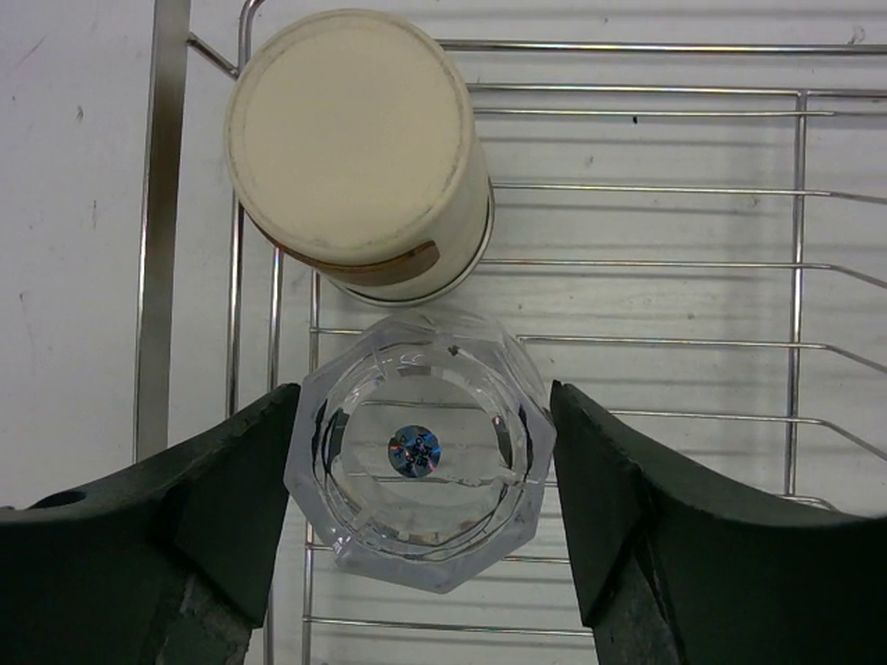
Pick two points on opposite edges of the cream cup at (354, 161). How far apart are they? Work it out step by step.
Real span ≈ 6.1 cm
Edge pixels: (236, 193), (474, 130)
Span in the image = √((474 - 236)² + (193 - 130)²) = 246 px
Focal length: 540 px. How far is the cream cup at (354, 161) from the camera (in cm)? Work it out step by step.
Depth = focal length · real span / span in the image = 540 · 6.1 / 246 = 13.4 cm
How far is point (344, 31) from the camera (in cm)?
13.4
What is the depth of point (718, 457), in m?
0.235
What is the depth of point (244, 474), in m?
0.105
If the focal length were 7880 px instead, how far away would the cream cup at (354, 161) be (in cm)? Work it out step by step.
Depth = focal length · real span / span in the image = 7880 · 6.1 / 246 = 195.4 cm
